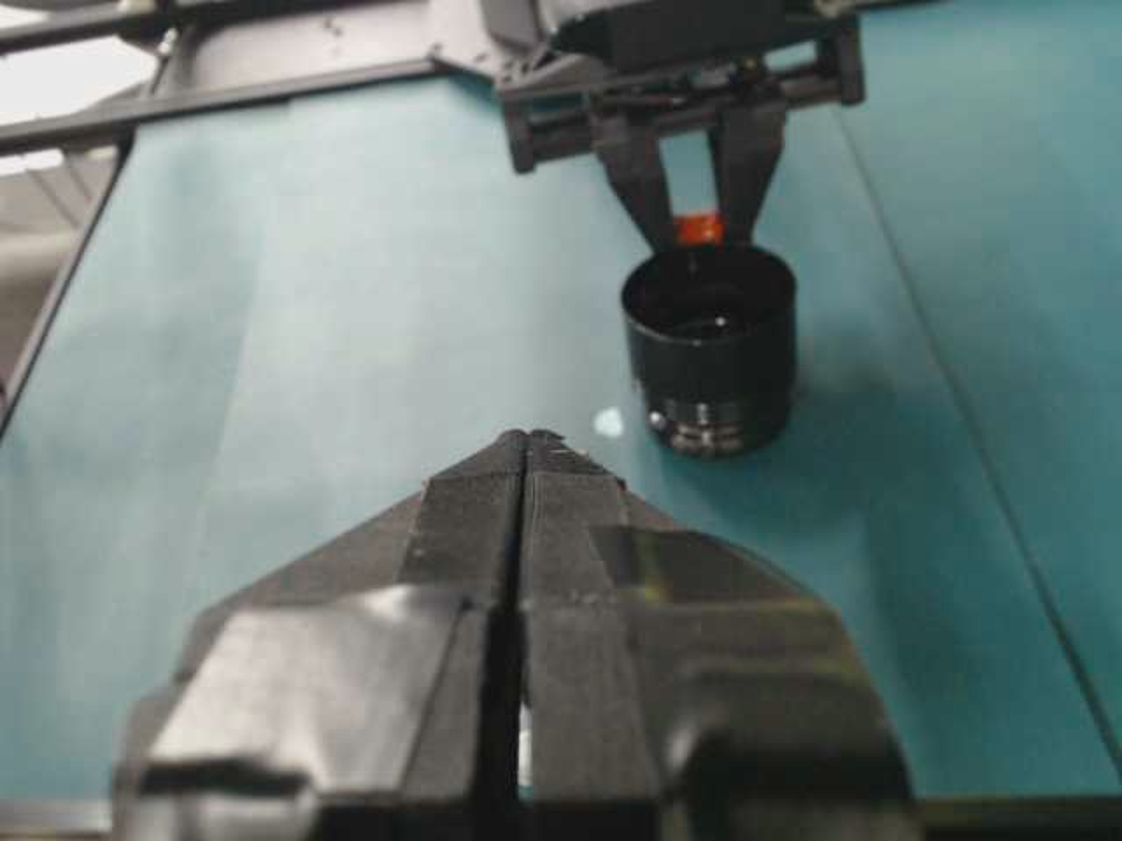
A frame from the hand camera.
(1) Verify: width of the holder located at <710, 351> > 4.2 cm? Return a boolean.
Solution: true
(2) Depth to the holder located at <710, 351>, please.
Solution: Somewhere near 42.1 cm.
